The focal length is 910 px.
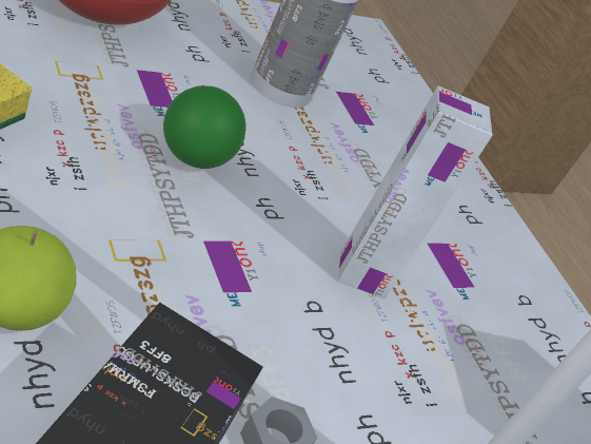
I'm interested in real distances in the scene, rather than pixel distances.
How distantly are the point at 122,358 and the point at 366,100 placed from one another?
1.702 feet

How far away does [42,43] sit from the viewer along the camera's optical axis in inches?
31.08

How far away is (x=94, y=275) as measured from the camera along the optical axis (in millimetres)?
616

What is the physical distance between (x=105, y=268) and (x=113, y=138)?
146mm

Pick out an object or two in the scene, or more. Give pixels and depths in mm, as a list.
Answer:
- nut [286,424]: 575 mm
- box [415,191]: 648 mm
- ball [204,127]: 699 mm

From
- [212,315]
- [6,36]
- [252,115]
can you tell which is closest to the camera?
[212,315]

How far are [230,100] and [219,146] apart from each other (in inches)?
1.50

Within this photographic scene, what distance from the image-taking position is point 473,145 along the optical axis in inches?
24.37

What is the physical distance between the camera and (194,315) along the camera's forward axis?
2.050ft

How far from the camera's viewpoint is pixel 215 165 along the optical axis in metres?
0.724

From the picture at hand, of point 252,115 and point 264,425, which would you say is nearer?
point 264,425

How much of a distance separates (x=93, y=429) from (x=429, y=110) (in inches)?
12.74

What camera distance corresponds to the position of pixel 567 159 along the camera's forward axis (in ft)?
8.097

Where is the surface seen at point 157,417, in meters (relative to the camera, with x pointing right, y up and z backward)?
(-0.071, -0.100, -0.463)

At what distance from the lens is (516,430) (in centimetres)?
49.8

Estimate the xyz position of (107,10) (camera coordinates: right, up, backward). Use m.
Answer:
(-0.167, 0.188, -0.803)

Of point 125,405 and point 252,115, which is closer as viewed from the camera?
point 125,405

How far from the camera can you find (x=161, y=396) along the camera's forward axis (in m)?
0.474
